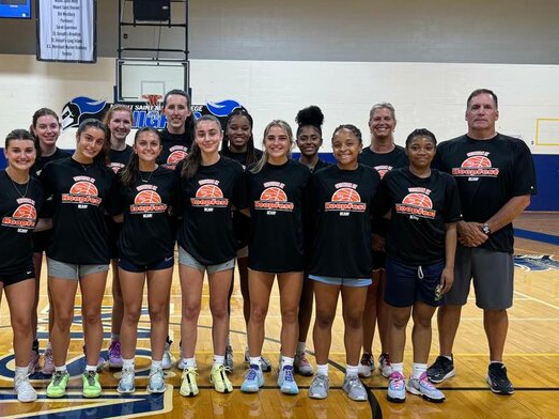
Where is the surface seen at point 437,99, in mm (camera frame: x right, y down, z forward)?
(4359, -3056, 16194)

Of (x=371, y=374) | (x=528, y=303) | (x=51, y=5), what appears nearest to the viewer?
(x=371, y=374)

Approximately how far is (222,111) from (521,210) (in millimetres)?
12019

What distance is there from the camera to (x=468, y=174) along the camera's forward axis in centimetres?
373

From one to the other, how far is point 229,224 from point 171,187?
0.43 metres

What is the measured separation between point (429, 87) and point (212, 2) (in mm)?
6485

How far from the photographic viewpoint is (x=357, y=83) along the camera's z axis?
15796mm

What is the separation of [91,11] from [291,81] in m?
5.56

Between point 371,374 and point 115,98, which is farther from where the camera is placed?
point 115,98

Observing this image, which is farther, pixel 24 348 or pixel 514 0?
pixel 514 0

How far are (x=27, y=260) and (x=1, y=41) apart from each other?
13888 millimetres

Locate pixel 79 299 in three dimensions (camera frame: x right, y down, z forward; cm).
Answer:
(-214, 97, 581)

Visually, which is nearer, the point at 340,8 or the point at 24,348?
the point at 24,348

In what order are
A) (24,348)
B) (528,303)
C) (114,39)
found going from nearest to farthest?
1. (24,348)
2. (528,303)
3. (114,39)

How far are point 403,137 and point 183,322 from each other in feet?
44.0

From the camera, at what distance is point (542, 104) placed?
16.7 metres

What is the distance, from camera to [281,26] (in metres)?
15.8

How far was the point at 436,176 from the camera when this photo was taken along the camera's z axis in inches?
139

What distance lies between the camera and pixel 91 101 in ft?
47.3

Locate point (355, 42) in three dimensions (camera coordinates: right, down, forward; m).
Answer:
(2.13, -4.78, 16.32)

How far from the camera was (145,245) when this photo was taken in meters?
3.31

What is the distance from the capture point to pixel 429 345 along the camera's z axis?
3.63m

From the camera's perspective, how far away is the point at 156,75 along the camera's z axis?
12.6m
